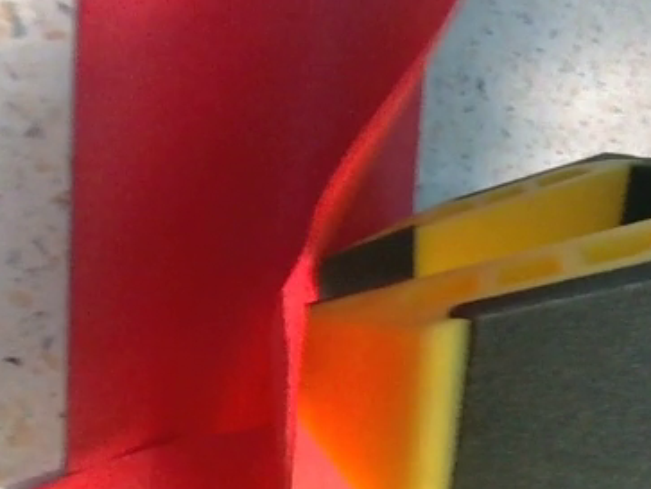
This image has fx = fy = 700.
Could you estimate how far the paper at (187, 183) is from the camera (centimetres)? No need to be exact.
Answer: About 12 cm
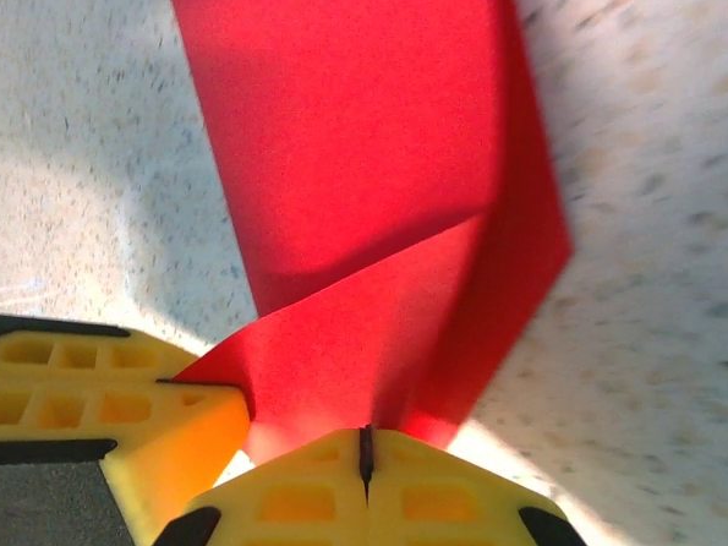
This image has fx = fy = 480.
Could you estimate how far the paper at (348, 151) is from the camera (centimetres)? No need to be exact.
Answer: About 11 cm
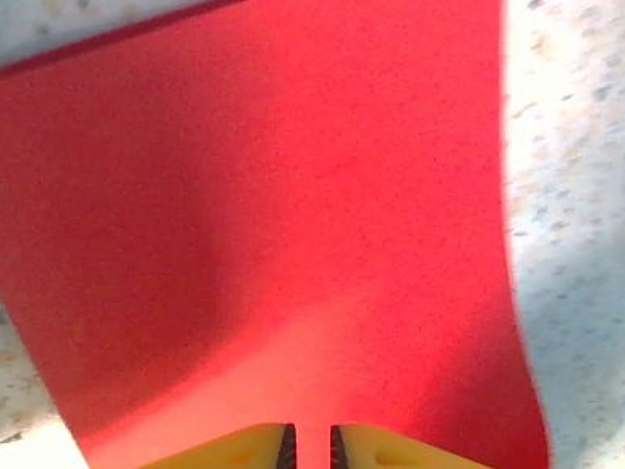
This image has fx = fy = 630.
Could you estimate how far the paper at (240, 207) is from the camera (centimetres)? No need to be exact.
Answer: About 10 cm
